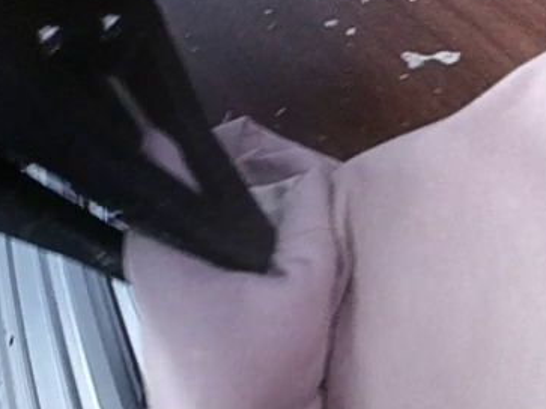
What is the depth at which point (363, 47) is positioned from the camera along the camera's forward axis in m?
0.127

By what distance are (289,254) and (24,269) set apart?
166 mm

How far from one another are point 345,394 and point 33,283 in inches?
6.40

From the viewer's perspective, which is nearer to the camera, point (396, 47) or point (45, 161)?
point (45, 161)

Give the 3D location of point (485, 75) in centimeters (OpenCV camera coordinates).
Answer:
(4.7, -2.8, 10.3)

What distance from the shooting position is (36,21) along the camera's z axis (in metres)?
0.080

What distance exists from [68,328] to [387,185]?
13.6cm

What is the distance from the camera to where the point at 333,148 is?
0.411 ft

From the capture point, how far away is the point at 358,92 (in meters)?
0.124

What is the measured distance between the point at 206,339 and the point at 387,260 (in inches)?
1.55

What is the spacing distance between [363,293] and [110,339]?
0.119m

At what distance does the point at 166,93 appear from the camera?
0.364 feet

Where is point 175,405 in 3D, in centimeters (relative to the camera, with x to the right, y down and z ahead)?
(-1.6, 3.5, 8.2)

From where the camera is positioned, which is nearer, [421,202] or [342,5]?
[421,202]

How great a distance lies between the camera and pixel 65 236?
0.098 m

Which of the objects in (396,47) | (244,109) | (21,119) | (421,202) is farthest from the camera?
(244,109)

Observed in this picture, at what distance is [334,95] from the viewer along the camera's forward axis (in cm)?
12.9

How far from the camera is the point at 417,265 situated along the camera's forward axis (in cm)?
9.7

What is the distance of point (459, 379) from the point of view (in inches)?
3.36

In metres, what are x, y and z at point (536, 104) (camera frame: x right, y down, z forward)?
(0.052, -0.019, 0.090)

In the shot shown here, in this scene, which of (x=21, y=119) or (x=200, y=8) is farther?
(x=200, y=8)

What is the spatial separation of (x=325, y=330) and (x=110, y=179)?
0.166 ft

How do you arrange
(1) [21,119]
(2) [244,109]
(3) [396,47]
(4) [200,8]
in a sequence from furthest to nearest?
(4) [200,8], (2) [244,109], (3) [396,47], (1) [21,119]
